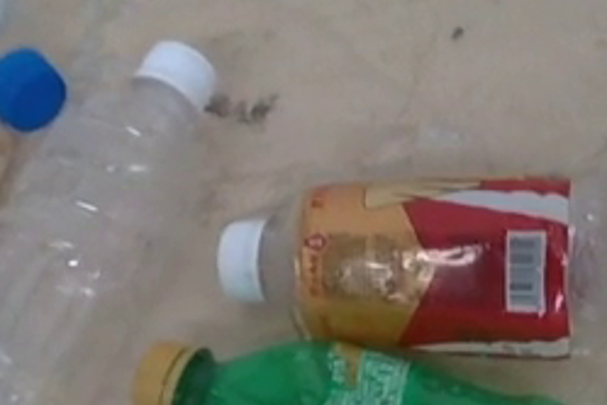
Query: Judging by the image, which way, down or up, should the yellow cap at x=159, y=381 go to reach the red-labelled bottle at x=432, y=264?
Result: up
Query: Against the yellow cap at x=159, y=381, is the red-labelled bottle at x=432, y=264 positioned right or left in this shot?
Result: right
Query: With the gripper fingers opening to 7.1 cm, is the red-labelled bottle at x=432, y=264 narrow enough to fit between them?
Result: yes
